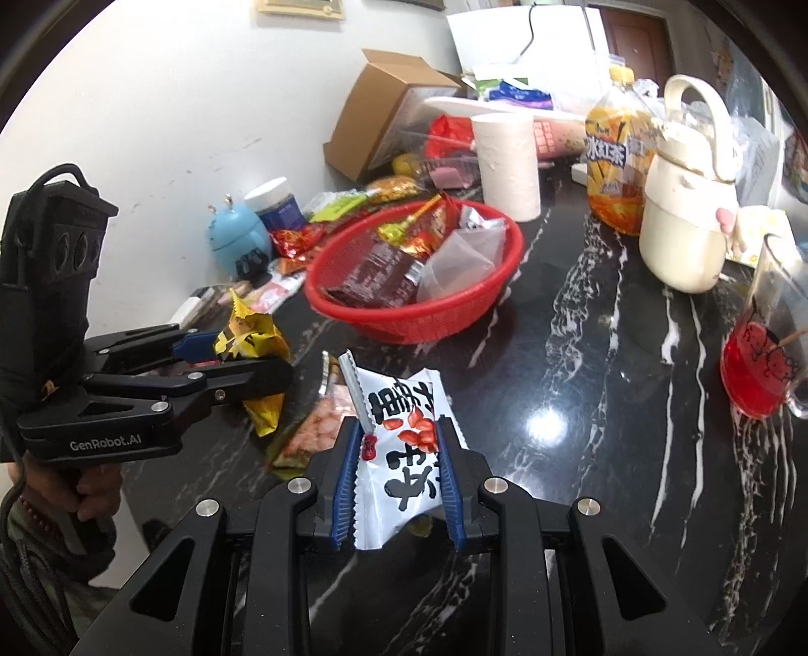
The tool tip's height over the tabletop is 6.0 cm.
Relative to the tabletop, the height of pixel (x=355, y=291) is 5.7 cm.
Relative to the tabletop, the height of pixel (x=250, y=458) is 0.0 cm.
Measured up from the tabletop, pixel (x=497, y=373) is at 0.0 cm.
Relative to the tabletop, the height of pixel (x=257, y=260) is 3.4 cm.
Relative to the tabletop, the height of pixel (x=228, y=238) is 7.8 cm.
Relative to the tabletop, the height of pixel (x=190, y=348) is 9.2 cm.
